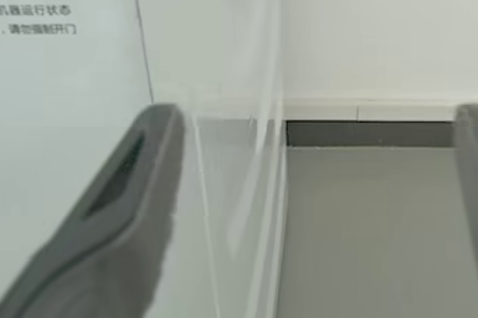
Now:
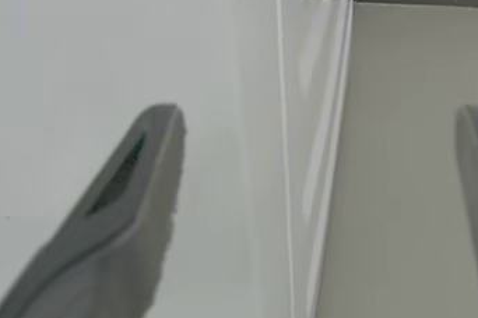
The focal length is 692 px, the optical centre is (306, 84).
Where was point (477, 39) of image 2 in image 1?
[400, 176]
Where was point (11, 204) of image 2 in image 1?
out of view
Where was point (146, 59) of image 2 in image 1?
hidden
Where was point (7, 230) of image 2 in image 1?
out of view
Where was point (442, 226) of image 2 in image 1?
out of view
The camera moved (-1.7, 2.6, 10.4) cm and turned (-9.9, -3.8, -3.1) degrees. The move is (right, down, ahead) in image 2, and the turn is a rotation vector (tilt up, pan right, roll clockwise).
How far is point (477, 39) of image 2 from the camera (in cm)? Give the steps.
Same point in image 1: (400, 176)
Lens distortion: small
With the camera's turn undone = (400, 176) rotated by (9.9, 3.8, 3.1) degrees = (444, 62)
Disparity in x = 444 - 477 = -33 px
Pixels from centre = 444 - 306 = 138 px
Depth = (focal length × move right - pixels from centre × move ahead) / disparity = (692 × (-1.7) - 138 × 10.4) / (-33) = (-1176.4 - 1435.2) / (-33) = -2611.6 / (-33) = 79.1 cm
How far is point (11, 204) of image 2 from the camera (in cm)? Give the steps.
Same point in image 1: out of view, so can't triangulate
Depth ≈ 23.6 cm
